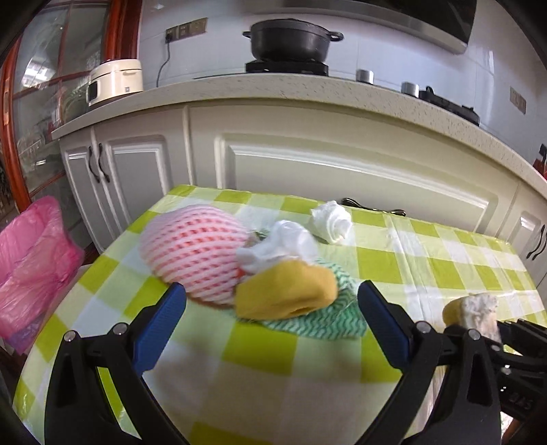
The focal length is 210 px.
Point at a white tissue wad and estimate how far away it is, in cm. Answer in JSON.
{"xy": [287, 241], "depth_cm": 13.8}
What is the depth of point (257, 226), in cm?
28.4
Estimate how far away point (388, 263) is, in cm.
23.2
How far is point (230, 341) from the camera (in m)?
0.153
